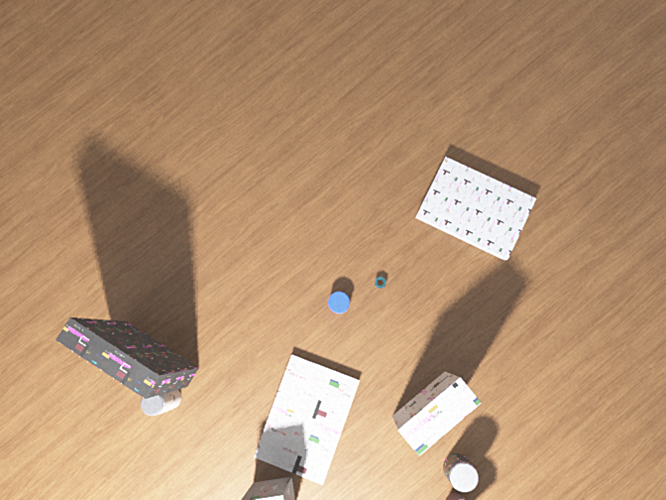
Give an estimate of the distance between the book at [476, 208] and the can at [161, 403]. around 0.85 m
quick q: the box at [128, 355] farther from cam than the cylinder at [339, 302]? no
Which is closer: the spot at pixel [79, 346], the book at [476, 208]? the spot at pixel [79, 346]
